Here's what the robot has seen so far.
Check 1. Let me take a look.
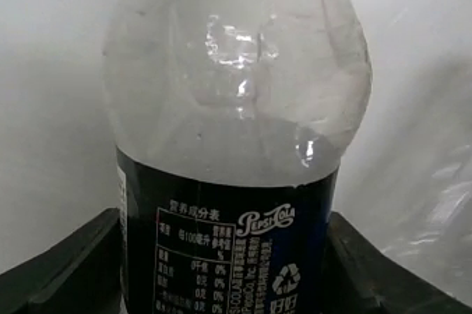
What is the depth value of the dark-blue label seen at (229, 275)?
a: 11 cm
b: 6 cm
a
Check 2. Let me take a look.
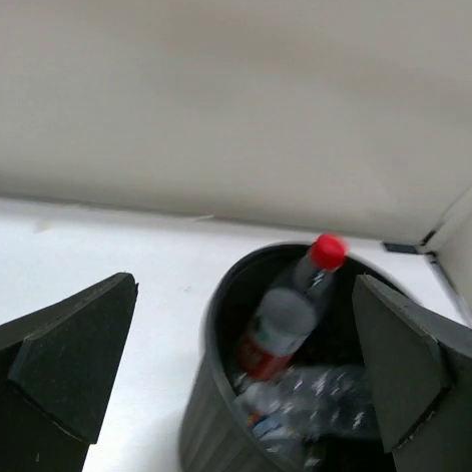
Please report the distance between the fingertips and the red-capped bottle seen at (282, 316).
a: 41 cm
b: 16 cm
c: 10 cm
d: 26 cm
d
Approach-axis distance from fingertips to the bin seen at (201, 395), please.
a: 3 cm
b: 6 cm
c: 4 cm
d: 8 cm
a
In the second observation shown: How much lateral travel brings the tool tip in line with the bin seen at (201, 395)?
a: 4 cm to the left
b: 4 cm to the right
a
